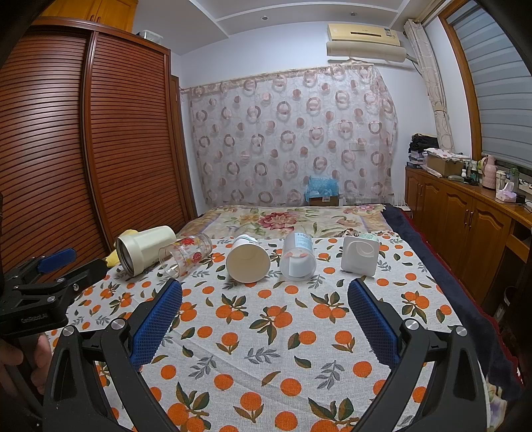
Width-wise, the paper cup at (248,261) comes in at 7 cm.
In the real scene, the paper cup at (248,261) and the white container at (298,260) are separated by 8 cm, point to point.
